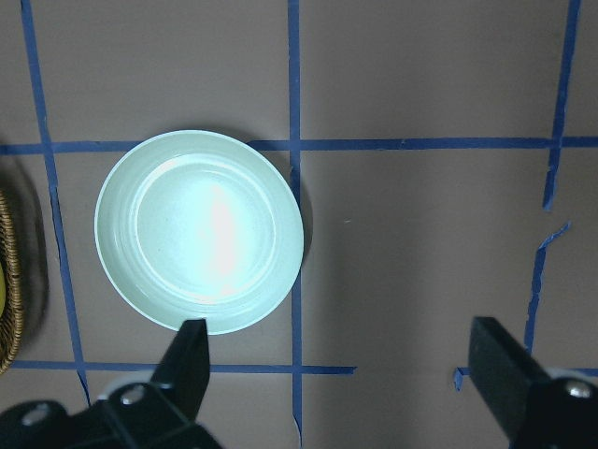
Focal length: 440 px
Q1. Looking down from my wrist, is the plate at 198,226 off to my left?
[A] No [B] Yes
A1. [B]

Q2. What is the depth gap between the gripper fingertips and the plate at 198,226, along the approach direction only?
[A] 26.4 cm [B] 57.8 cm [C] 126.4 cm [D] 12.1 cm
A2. [A]

